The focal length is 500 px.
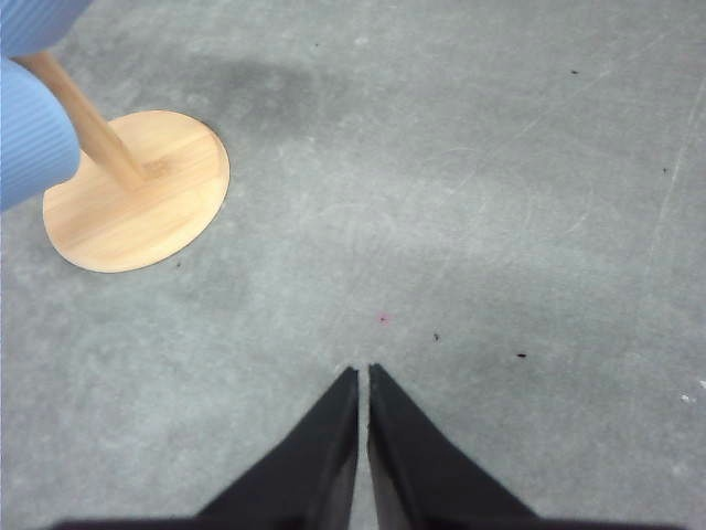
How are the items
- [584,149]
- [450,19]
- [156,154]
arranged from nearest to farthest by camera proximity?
[584,149] → [156,154] → [450,19]

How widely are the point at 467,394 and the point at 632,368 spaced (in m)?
0.099

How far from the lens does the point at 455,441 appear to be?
0.956 ft

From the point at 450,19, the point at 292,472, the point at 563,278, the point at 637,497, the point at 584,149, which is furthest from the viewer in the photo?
the point at 450,19

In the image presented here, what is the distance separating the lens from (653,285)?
0.320m

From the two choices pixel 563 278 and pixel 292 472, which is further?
pixel 563 278

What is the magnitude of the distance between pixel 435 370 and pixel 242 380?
0.407 ft

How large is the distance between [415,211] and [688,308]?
0.605 ft

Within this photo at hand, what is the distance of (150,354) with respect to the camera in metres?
0.339

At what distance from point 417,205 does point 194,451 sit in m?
0.221

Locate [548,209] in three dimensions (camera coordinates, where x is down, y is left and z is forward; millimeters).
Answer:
(-38, -132, 353)

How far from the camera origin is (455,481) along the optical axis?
0.247ft

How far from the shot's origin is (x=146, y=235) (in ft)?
1.220

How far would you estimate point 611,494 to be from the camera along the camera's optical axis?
0.887ft

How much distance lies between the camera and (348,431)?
94 millimetres

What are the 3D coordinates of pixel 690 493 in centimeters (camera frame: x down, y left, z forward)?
(12.2, -17.5, 26.6)

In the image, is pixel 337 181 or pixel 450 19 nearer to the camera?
pixel 337 181

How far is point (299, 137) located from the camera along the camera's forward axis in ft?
1.347

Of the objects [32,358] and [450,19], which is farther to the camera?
[450,19]

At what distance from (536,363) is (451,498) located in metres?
0.254

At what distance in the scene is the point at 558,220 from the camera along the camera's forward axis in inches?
13.71

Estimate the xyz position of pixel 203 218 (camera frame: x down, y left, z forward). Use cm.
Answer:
(-3.4, 12.0, 37.7)

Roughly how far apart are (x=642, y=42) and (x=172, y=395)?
452 mm
